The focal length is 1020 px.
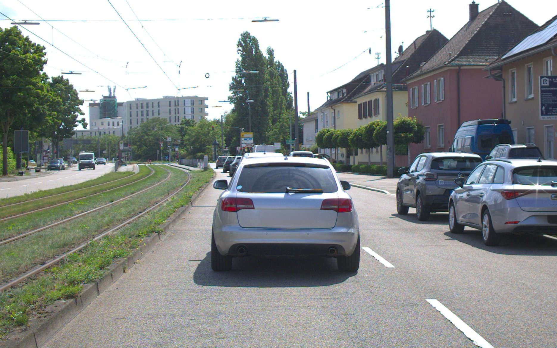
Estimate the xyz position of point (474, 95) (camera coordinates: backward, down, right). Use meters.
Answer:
(-62.20, -4.76, 11.99)

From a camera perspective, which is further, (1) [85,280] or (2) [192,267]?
(2) [192,267]

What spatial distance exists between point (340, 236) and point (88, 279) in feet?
9.43

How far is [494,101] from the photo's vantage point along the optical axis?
62.3 m

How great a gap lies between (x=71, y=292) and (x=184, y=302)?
1.22 m

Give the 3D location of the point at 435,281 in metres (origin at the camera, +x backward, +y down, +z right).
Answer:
(-12.29, 1.28, 1.90)

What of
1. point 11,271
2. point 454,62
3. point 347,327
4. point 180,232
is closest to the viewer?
point 347,327

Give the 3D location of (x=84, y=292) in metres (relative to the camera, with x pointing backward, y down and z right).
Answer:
(-9.57, 1.10, -1.82)

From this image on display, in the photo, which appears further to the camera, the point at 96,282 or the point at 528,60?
the point at 528,60

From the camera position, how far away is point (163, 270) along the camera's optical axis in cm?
1320

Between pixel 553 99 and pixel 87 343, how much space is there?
3572cm

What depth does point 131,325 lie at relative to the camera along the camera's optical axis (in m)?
8.98

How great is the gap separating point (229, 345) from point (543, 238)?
11998 mm

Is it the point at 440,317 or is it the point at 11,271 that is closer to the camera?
the point at 440,317

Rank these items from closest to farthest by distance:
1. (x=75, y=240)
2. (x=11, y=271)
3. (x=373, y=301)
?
(x=373, y=301), (x=11, y=271), (x=75, y=240)

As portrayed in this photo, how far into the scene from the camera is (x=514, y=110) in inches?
1980

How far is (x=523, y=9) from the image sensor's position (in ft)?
213

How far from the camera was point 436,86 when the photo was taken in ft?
226

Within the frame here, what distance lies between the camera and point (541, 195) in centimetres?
1615

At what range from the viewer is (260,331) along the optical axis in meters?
8.69

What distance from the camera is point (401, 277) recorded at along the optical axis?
12.7 metres

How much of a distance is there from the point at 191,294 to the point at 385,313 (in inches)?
90.0

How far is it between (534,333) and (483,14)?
211ft
